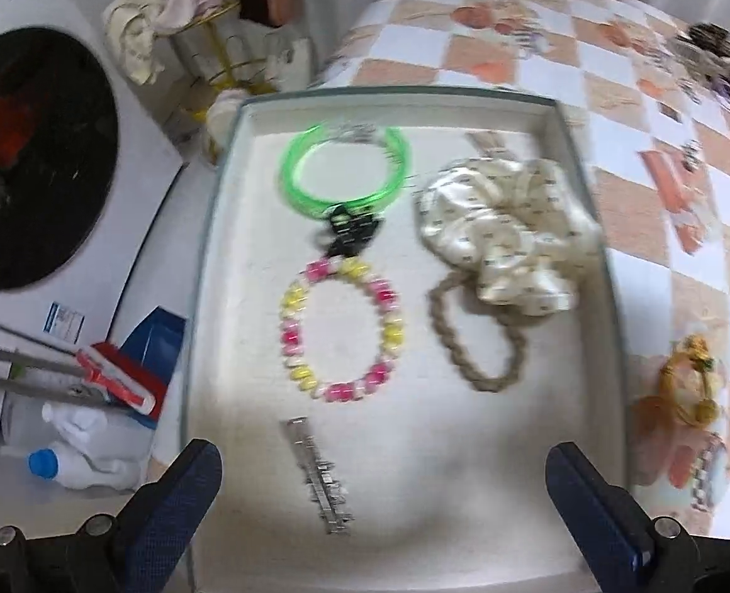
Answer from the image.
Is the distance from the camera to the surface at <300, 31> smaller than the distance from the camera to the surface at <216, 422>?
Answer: no
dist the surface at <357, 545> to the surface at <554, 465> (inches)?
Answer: around 4.6 inches
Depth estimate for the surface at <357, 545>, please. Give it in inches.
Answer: around 6.4 inches
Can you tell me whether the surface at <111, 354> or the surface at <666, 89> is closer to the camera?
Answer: the surface at <666, 89>
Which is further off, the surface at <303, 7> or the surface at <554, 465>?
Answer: the surface at <303, 7>
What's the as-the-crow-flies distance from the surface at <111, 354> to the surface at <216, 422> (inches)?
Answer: around 27.8 inches
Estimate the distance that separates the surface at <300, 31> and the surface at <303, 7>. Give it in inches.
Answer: around 3.3 inches
